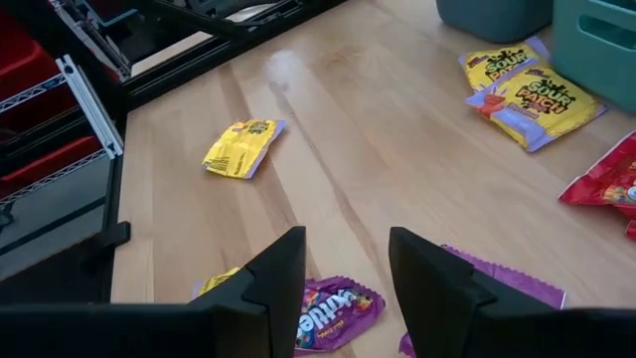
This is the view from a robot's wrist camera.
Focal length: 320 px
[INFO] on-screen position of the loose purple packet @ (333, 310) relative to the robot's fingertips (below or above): Below.
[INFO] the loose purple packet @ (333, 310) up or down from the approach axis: Down.
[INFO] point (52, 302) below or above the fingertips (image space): Below.
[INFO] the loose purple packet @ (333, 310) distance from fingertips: 120mm.
